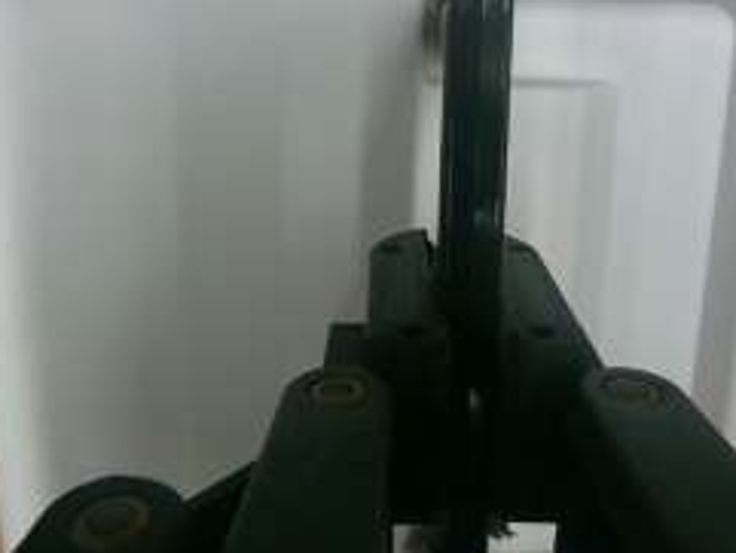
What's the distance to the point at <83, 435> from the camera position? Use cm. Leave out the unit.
36.9
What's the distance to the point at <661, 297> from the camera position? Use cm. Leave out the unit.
29.4
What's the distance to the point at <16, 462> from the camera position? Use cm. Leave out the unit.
38.2
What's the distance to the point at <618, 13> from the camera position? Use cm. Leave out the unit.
27.2
